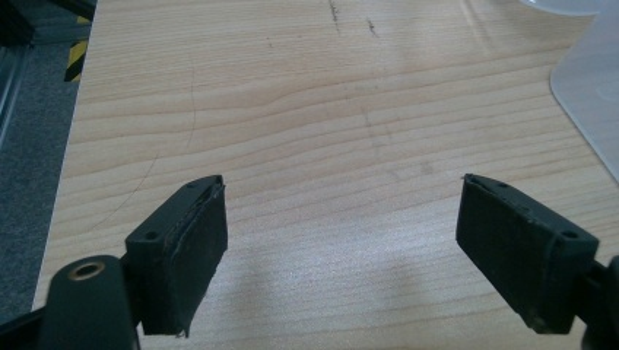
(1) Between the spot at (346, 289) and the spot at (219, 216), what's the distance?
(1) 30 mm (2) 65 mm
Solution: (2) 65 mm
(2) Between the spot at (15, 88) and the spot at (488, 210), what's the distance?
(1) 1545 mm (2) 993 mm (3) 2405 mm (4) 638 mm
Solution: (1) 1545 mm
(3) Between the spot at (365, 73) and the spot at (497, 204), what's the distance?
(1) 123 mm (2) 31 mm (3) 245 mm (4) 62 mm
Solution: (1) 123 mm
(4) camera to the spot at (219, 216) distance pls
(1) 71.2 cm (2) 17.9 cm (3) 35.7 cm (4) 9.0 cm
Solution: (4) 9.0 cm
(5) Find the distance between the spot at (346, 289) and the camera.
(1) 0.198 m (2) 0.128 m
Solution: (2) 0.128 m
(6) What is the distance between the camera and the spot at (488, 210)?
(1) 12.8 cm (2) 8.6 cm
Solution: (2) 8.6 cm
